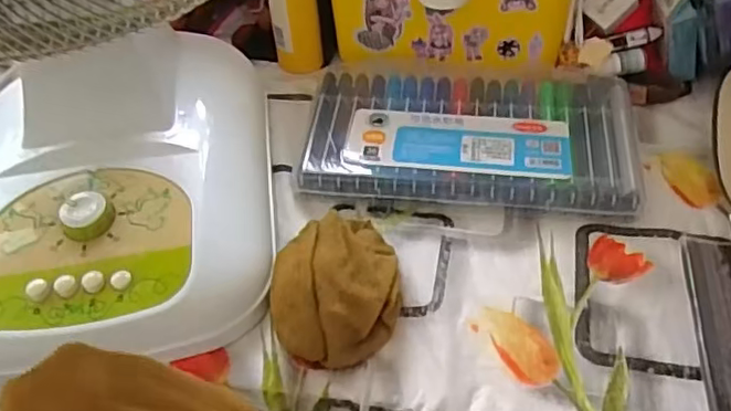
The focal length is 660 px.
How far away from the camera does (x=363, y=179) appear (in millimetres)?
521

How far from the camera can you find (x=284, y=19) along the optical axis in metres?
0.62

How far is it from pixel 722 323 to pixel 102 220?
1.348 feet

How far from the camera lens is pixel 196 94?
0.57m

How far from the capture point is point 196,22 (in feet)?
2.32

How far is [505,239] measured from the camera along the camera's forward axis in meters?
0.51

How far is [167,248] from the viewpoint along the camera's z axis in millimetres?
463

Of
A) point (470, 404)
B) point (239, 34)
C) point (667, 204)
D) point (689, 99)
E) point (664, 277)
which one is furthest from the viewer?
point (239, 34)

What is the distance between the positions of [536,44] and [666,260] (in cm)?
22.7

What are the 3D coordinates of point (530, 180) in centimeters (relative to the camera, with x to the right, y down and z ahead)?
(12.7, -1.9, 50.8)

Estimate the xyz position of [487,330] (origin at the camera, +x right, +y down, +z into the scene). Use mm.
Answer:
(83, 85, 449)

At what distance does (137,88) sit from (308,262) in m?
0.21

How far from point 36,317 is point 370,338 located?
22.0 cm

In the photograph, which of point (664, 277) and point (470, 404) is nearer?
point (470, 404)

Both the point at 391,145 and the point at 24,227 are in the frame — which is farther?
the point at 391,145

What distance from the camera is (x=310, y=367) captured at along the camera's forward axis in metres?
0.44

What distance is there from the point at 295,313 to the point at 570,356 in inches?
7.26

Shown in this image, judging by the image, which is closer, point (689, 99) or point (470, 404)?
point (470, 404)

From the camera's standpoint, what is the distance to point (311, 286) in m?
0.44

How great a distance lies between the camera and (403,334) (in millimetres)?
454

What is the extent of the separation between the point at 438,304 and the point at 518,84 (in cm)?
23.5

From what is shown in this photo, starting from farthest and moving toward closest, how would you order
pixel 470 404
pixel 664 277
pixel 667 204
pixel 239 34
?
pixel 239 34 > pixel 667 204 > pixel 664 277 > pixel 470 404

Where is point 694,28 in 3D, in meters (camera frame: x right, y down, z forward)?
(0.290, -0.157, 0.586)
